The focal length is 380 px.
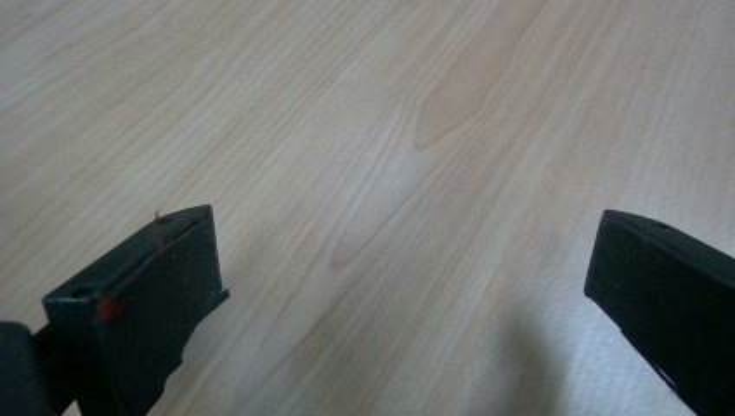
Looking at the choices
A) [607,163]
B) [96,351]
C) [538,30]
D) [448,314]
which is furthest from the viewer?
[538,30]

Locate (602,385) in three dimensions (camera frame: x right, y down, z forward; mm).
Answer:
(65, 49, 103)

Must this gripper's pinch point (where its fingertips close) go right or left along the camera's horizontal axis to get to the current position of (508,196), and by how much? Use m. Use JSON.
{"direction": "right", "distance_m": 0.042}

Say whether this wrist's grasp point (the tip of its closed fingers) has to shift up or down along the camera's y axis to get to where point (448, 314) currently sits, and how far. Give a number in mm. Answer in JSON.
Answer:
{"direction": "down", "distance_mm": 26}

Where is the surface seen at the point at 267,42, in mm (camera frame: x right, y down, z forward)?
(-54, -89, 202)

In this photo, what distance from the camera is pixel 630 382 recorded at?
0.338 feet

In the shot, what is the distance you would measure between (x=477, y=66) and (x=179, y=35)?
0.17 meters

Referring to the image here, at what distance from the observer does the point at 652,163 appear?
13.6 centimetres

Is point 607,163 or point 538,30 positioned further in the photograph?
point 538,30

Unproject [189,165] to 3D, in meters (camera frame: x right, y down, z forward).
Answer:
(-0.077, -0.019, 0.164)

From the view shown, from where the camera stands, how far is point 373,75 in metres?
0.18

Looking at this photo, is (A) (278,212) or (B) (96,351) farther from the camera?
(A) (278,212)

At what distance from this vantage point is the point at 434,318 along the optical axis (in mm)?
118

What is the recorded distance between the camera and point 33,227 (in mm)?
157

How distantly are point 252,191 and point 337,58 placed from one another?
0.08 metres

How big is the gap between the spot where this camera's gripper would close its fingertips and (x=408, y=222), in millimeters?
23

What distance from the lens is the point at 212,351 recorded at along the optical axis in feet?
0.40

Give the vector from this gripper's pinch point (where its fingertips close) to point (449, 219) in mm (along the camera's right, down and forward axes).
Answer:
(20, -4, 21)

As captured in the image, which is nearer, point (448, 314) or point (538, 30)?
point (448, 314)

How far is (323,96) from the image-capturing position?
0.17 metres

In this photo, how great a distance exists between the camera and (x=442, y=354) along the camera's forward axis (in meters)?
0.11

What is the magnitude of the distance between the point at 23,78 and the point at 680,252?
302 millimetres

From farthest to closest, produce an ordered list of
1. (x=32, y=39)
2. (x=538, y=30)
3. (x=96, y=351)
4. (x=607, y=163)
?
(x=32, y=39) → (x=538, y=30) → (x=607, y=163) → (x=96, y=351)

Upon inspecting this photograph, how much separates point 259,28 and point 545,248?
18.6cm

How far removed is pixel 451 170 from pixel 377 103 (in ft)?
0.16

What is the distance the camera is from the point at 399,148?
15.4 cm

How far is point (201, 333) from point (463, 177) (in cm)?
10.8
